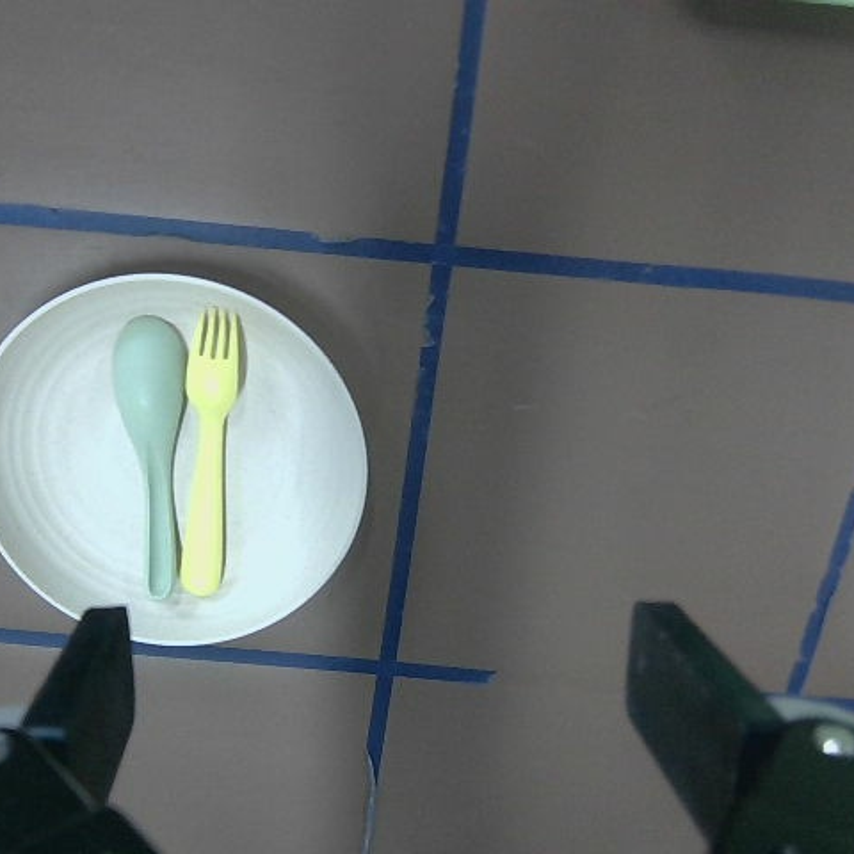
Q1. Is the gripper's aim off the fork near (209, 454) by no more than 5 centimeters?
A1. No

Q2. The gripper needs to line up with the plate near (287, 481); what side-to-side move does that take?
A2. Left 3 centimeters

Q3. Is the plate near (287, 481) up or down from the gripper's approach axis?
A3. Down

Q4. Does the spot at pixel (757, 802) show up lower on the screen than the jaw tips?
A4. Yes

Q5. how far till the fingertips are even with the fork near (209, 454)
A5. 27 centimeters

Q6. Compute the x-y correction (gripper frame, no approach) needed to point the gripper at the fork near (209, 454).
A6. Left 7 centimeters, down 3 centimeters

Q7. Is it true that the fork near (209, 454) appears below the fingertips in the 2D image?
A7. No

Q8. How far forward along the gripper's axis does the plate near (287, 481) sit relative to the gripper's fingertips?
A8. 28 centimeters

